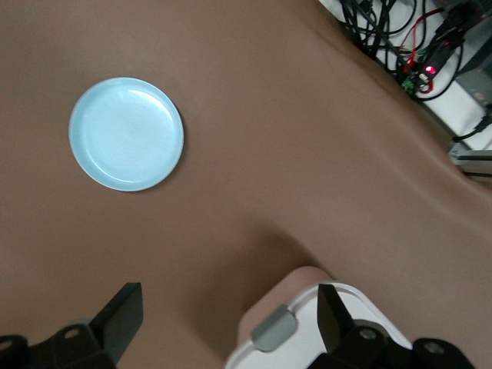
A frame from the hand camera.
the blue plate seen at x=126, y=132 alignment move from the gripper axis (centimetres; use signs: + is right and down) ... [-20, -13]
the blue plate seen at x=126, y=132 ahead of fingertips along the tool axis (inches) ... 14
